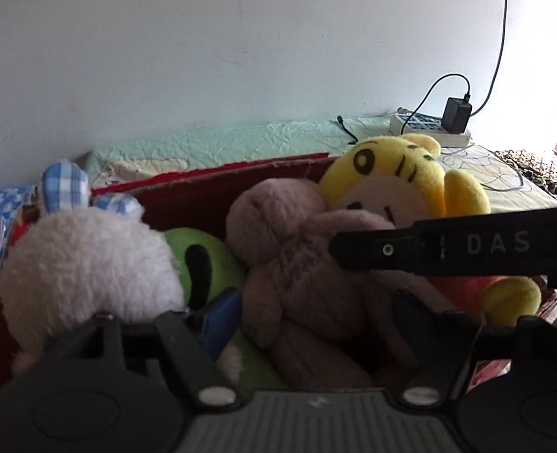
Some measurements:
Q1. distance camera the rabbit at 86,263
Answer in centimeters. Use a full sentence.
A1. The rabbit at 86,263 lies at roughly 9.7 centimetres from the camera.

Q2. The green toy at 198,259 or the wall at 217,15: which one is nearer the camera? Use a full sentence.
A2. For the green toy at 198,259 versus the wall at 217,15, closer to the camera is the green toy.

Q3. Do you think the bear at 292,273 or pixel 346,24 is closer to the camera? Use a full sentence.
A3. In the comparison between the bear at 292,273 and pixel 346,24, the closer to the camera is the bear at 292,273.

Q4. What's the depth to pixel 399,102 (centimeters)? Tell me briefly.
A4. The distance between the lens and pixel 399,102 is 71.8 centimetres.

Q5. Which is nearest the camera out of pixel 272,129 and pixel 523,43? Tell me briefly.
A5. Depth-wise, of pixel 272,129 and pixel 523,43, the nearer is pixel 272,129.

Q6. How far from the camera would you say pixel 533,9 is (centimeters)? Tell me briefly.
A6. Measured from the camera, pixel 533,9 is 65.7 centimetres away.

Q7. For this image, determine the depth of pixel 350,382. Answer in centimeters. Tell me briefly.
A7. In camera coordinates, pixel 350,382 has a depth of 13.9 centimetres.

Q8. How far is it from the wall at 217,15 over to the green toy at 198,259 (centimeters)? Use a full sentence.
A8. The estimated distance from the green toy at 198,259 to the wall at 217,15 is 50.5 centimetres.

